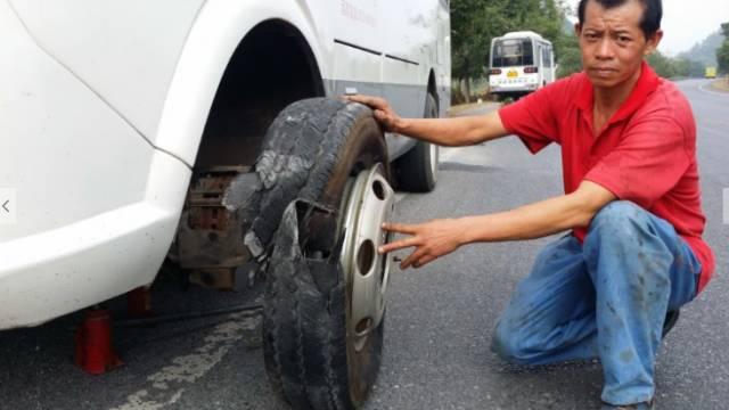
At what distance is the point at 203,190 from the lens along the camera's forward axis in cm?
226

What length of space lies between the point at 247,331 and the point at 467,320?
915mm

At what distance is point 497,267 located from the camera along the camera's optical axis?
3.92 m

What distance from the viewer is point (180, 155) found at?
1717 millimetres

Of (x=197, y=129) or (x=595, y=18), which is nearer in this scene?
(x=197, y=129)

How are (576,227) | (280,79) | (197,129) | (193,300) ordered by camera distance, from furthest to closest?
(193,300)
(280,79)
(576,227)
(197,129)

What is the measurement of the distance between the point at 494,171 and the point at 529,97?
5493 millimetres

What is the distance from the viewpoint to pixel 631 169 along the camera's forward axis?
2.02 m

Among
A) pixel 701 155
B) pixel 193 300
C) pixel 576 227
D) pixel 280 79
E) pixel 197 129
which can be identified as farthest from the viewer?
pixel 701 155

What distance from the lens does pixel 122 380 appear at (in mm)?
2418

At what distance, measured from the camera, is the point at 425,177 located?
20.6ft

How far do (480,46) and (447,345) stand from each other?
32.1 m

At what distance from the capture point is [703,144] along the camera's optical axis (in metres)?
11.1

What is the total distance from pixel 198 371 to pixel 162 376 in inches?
4.8

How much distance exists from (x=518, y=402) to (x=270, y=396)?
79 cm

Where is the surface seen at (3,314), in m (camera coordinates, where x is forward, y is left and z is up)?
(1.50, 0.74, -0.22)

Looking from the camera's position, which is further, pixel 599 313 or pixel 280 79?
pixel 280 79

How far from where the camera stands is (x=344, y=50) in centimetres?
288

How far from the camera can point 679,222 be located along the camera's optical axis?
2.24 m

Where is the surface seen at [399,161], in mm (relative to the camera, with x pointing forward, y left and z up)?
(6145, -292, 368)

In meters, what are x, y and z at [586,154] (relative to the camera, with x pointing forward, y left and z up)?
(2.34, -0.71, 0.16)

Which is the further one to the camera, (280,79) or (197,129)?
(280,79)

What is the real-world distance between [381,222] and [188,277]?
80 centimetres
